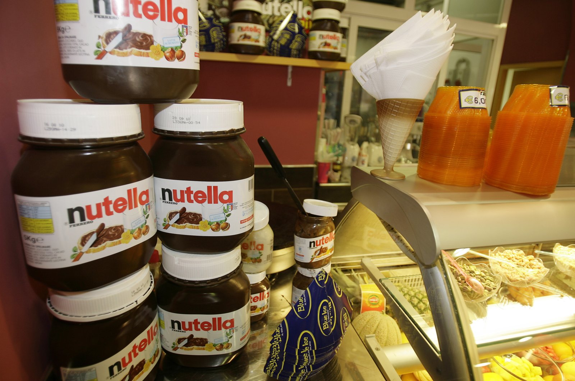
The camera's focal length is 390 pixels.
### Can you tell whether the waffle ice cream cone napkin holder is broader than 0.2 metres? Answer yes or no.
no

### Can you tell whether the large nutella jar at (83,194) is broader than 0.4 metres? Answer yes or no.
no

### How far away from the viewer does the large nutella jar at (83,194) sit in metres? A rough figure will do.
about 0.50 metres

